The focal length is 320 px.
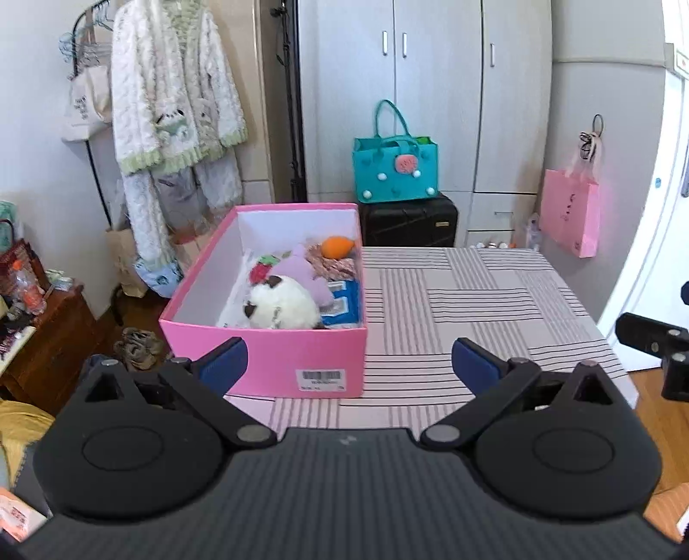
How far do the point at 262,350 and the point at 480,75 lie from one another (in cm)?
125.8

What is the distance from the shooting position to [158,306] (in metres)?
1.468

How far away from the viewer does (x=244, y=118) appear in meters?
1.105

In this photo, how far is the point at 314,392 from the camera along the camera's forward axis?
326mm

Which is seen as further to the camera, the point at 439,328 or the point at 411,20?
the point at 411,20

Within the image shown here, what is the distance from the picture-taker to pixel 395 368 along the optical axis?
1.224 feet

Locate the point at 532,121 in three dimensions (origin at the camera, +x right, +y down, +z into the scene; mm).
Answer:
(797, -622, 1110)

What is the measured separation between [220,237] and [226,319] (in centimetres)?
12.1

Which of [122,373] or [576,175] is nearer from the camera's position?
[122,373]

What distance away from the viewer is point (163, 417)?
0.060m

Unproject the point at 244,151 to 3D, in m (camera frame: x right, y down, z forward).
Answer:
(-0.442, -0.496, 1.277)

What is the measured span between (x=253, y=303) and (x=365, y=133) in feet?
3.236

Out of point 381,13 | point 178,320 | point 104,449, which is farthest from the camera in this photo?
point 381,13

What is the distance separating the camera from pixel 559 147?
1.082m

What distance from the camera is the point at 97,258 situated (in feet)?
3.852

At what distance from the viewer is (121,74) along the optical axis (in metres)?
0.608

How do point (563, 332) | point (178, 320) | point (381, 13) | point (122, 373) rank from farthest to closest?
point (381, 13)
point (563, 332)
point (178, 320)
point (122, 373)

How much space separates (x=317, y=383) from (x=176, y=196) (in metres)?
1.377

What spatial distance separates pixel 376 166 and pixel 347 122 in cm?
24.5

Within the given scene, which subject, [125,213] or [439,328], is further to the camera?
[125,213]

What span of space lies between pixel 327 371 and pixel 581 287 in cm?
112.2

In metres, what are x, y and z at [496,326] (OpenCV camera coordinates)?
(0.216, 0.087, 0.426)

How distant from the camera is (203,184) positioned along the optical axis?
1221 millimetres
